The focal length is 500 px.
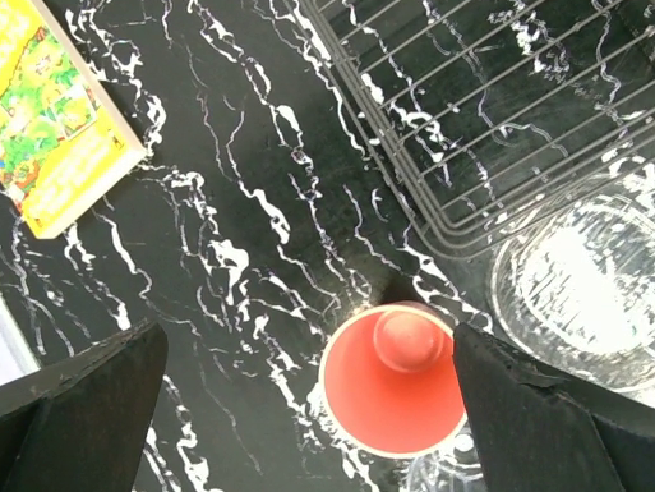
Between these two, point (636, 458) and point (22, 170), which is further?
point (22, 170)

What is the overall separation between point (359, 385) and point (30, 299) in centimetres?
35.2

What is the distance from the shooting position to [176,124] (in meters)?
0.45

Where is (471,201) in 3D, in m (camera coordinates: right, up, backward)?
(0.112, 0.035, -0.391)

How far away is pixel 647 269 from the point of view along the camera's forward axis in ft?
1.19

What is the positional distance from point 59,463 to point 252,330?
0.35 meters

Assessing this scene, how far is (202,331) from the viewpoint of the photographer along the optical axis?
0.44m

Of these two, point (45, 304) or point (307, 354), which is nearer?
point (307, 354)

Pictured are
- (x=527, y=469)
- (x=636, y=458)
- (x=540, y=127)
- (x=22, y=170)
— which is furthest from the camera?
(x=22, y=170)

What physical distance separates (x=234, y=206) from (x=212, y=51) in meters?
0.14

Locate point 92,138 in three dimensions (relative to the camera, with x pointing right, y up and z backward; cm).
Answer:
(-20.7, 9.5, -43.6)

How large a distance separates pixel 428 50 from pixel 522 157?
112 mm

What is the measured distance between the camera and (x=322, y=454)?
1.383ft

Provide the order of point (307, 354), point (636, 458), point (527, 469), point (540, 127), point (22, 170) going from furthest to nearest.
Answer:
point (22, 170) > point (307, 354) > point (540, 127) > point (527, 469) > point (636, 458)

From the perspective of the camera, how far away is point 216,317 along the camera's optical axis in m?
0.44

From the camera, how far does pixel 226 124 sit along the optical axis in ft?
1.43

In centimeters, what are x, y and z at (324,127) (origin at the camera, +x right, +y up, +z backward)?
(-0.2, 9.8, -41.6)

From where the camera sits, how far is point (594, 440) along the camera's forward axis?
7.5 cm

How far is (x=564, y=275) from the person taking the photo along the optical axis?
0.38 m

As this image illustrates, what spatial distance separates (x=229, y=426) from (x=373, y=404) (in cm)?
16.9

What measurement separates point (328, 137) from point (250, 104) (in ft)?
0.25

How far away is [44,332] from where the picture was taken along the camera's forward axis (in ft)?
1.58

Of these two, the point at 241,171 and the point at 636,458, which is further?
the point at 241,171
